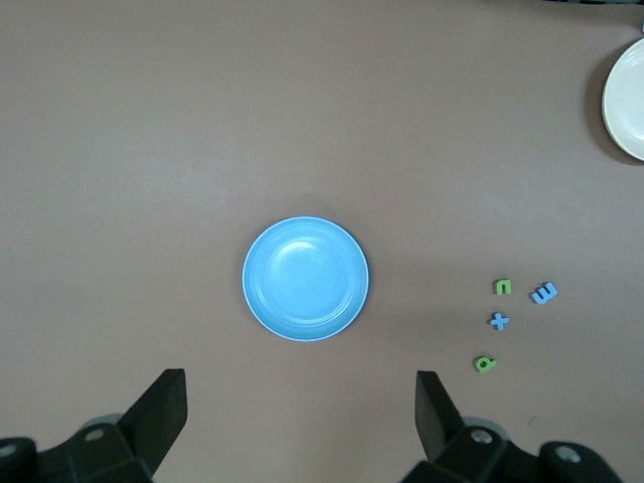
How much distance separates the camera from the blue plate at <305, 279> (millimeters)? I'd estimate 636mm.
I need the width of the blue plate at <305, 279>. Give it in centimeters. Just about 19.8cm.
